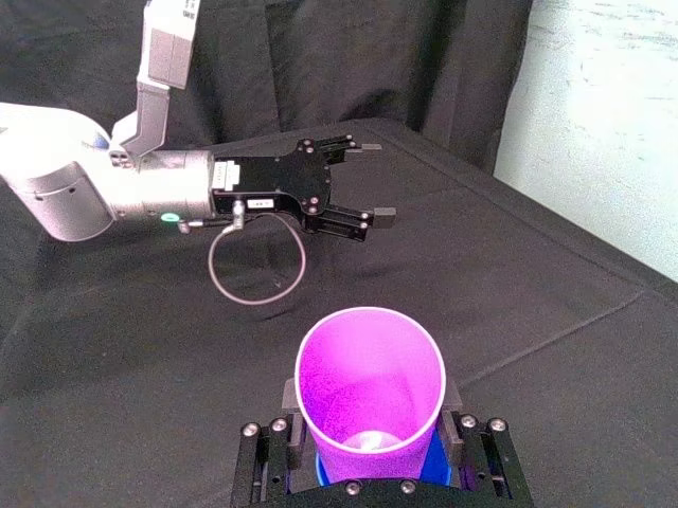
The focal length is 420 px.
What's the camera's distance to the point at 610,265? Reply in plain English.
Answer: The point at 610,265 sits 17.1 in from the camera.
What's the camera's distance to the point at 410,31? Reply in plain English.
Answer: The point at 410,31 sits 28.3 in from the camera.
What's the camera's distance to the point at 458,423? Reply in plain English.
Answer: The point at 458,423 sits 6.1 in from the camera.
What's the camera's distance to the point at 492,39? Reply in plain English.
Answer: The point at 492,39 sits 28.0 in from the camera.
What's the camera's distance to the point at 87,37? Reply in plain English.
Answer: The point at 87,37 sits 24.4 in from the camera.
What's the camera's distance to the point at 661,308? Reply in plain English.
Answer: The point at 661,308 sits 15.1 in from the camera.
